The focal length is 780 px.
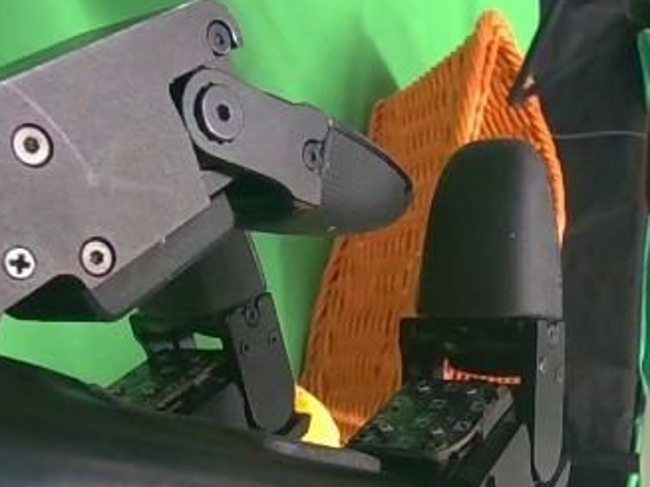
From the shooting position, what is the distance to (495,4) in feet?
2.342

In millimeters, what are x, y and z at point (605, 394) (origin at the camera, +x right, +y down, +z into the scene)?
(343, 184, 904)

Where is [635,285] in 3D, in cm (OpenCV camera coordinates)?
(39.9, 5.2, 95.5)

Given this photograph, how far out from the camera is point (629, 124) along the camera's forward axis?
1.071 m

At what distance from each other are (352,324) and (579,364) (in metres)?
0.629

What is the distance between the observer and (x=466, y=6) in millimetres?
642

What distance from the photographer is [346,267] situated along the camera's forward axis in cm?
41.9

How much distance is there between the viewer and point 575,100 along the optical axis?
112.8cm

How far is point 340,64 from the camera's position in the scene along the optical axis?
0.460 m

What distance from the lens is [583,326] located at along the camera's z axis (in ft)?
3.138

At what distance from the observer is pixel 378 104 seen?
49.3 cm

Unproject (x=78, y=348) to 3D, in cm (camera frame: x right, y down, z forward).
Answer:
(-8.5, 3.7, 28.4)

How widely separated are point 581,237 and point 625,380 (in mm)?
211

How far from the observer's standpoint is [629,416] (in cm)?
88.0
